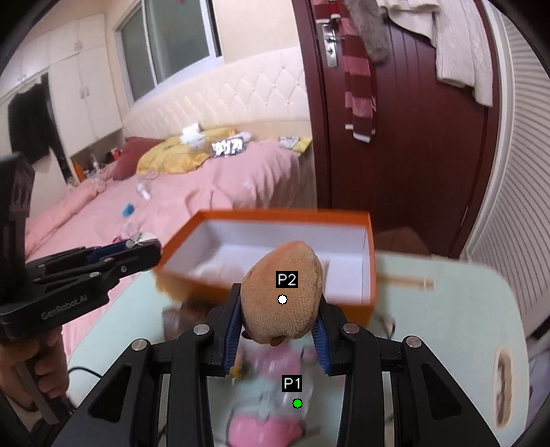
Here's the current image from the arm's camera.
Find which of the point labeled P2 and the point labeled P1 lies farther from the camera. the point labeled P1
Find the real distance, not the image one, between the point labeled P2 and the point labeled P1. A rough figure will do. roughly 13 cm
